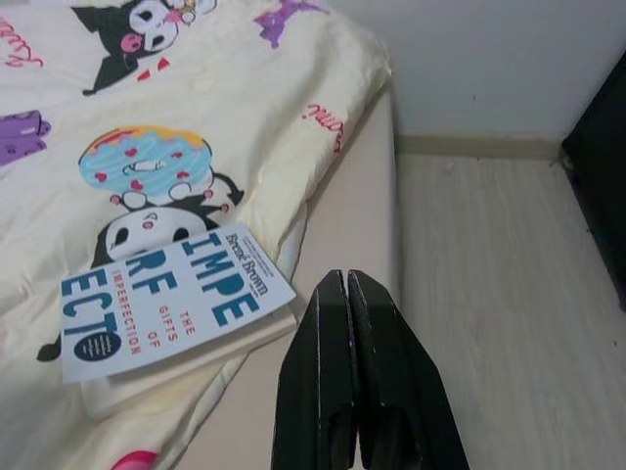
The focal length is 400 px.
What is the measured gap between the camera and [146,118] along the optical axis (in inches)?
20.41

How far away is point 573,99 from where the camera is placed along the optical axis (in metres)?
0.901

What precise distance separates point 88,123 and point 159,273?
25.2 cm

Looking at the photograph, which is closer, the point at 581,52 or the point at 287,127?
the point at 287,127

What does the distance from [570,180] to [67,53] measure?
1094 mm

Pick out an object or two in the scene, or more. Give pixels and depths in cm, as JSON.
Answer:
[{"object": "book", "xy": [166, 298], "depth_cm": 37.8}, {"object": "bare mattress strip", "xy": [342, 256], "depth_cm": 46.5}]

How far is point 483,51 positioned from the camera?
0.845 meters

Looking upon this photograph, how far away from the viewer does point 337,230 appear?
0.485 metres

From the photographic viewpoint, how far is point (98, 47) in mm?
633

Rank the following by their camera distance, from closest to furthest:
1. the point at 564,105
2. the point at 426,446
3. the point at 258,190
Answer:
1. the point at 426,446
2. the point at 258,190
3. the point at 564,105

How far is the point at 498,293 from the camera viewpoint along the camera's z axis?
85.2 centimetres

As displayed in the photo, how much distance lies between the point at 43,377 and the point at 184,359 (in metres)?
0.115

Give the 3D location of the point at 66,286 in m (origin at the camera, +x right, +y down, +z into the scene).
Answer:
(-0.238, 0.053, 0.388)

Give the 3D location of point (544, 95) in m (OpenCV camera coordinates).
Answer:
(0.520, -0.306, 0.903)

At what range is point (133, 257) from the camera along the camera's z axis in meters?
0.420

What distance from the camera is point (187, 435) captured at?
0.343 m

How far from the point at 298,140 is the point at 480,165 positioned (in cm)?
70.5

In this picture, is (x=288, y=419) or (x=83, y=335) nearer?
(x=288, y=419)
